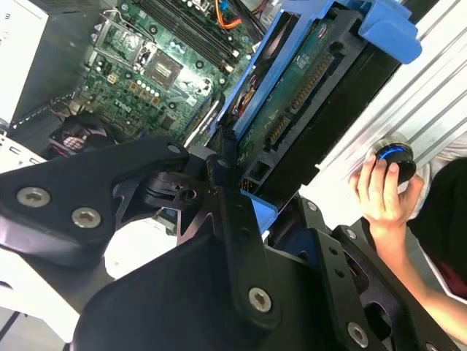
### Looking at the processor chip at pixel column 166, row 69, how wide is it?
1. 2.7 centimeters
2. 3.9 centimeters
2

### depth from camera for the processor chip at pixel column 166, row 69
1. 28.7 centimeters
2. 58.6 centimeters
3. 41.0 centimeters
3

